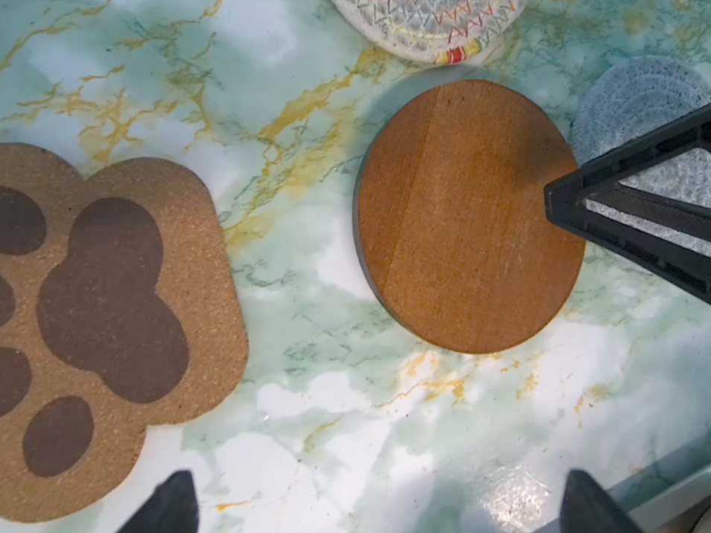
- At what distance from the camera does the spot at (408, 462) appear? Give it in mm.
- 219 millimeters
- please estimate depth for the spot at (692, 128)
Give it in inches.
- 5.8 inches
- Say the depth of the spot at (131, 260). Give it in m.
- 0.183 meters
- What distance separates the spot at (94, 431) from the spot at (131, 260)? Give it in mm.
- 57 millimeters
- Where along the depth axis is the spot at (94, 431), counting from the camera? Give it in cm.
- 18.3 centimeters
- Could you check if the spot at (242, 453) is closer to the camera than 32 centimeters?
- Yes
